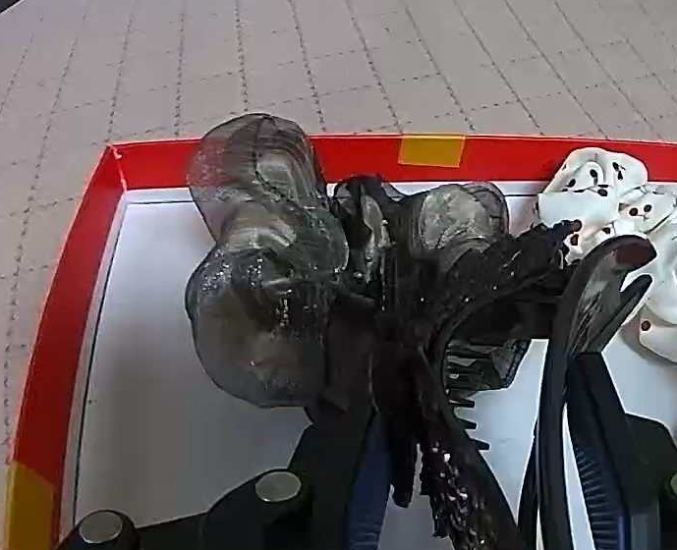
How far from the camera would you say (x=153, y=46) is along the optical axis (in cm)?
32.3

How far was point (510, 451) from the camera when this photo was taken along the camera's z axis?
0.17 metres

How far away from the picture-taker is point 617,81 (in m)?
0.31

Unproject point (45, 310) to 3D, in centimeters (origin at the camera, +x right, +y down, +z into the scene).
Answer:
(-9.1, 1.3, 17.0)

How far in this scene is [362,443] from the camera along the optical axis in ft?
0.31

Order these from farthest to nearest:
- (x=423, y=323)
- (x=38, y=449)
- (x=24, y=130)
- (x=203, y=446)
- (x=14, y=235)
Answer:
(x=24, y=130)
(x=14, y=235)
(x=203, y=446)
(x=38, y=449)
(x=423, y=323)

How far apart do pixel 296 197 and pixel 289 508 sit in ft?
0.30

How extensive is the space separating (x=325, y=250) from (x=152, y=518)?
0.301ft

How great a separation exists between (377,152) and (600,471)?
6.51 inches

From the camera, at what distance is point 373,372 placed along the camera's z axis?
0.11 meters

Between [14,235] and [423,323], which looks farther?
[14,235]

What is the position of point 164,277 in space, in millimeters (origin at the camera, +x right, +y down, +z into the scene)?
(-63, 2, 211)

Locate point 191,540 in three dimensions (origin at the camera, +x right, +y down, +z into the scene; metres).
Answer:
(-0.023, 0.038, 0.079)

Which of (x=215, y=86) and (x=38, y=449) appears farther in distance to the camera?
(x=215, y=86)

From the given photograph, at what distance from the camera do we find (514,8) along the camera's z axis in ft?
1.17

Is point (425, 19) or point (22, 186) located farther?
point (425, 19)

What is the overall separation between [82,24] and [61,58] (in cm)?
4.3

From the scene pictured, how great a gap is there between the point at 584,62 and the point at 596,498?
0.31 meters

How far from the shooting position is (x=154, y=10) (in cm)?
35.3

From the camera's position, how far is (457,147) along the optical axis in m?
0.23

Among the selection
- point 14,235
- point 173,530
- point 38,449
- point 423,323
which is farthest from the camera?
point 14,235

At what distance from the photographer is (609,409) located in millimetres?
92

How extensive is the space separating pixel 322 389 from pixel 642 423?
0.247 ft
